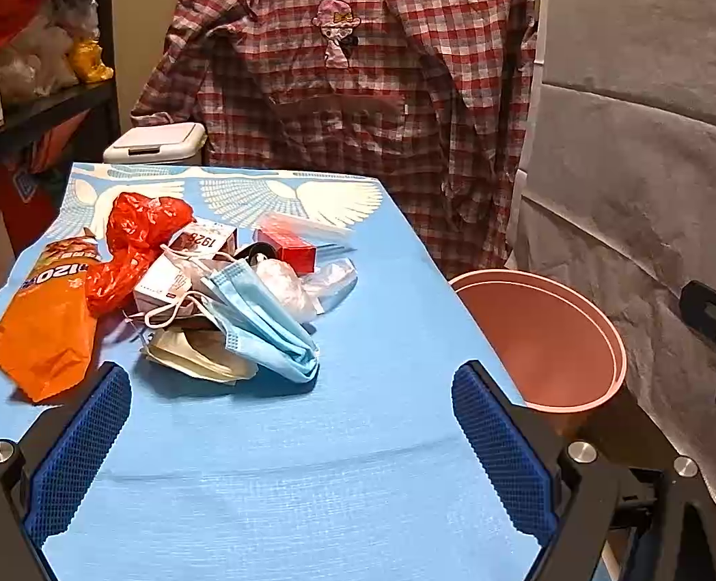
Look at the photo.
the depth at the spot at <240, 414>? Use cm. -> Looking through the camera, the spot at <240, 414> is about 26.7 centimetres away.
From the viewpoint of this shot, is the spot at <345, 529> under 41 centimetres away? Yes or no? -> yes
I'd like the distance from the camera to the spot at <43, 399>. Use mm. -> Along the camera's viewing axis, the spot at <43, 399> is 239 millimetres out.
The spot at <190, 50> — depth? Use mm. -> In camera coordinates, the spot at <190, 50> has a depth of 746 millimetres.
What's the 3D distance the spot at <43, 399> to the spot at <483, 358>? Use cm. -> Measured point to point, the spot at <43, 399> and the spot at <483, 358> are 34.5 centimetres apart.
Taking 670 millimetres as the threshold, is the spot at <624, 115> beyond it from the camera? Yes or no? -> no
